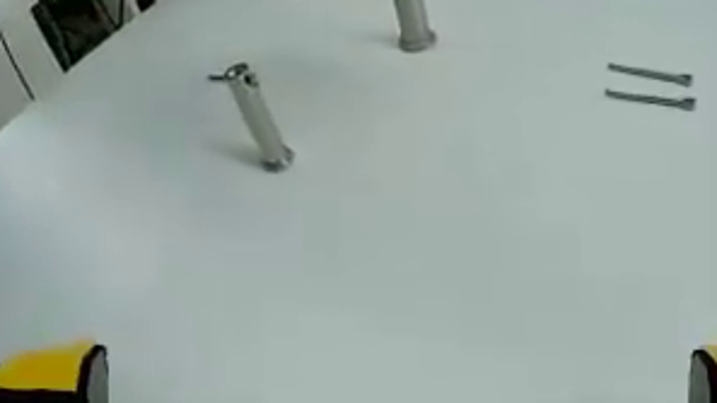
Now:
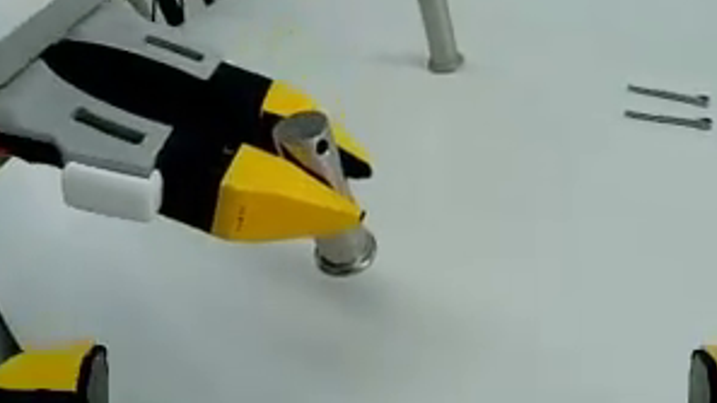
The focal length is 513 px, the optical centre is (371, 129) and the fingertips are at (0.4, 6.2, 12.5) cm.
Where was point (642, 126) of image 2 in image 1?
[623, 106]
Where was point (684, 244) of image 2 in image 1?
[667, 230]
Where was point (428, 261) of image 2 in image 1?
[404, 248]
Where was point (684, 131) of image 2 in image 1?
[666, 111]
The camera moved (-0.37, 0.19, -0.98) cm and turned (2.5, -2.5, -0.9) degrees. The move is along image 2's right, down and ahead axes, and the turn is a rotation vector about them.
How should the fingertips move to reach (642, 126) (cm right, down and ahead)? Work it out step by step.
Match in image 1: (623, 106)
Lens distortion: too large to triangulate
Depth ≈ 25.7 cm
Right of the camera ≈ 15.1 cm
Down from the camera ≈ -0.2 cm
Offset = (right, down, depth) - fingertips = (15.1, -0.2, 25.7) - (0.4, 6.2, 12.5) = (14.7, -6.4, 13.2) cm
Is that point where the fingertips would close? no
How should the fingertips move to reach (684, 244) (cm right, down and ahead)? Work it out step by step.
Match in image 1: (667, 230)
Lens distortion: too large to triangulate
Depth ≈ 19.0 cm
Right of the camera ≈ 13.7 cm
Down from the camera ≈ 5.0 cm
Offset = (right, down, depth) - fingertips = (13.7, 5.0, 19.0) - (0.4, 6.2, 12.5) = (13.3, -1.2, 6.5) cm
Is that point where the fingertips would close? no
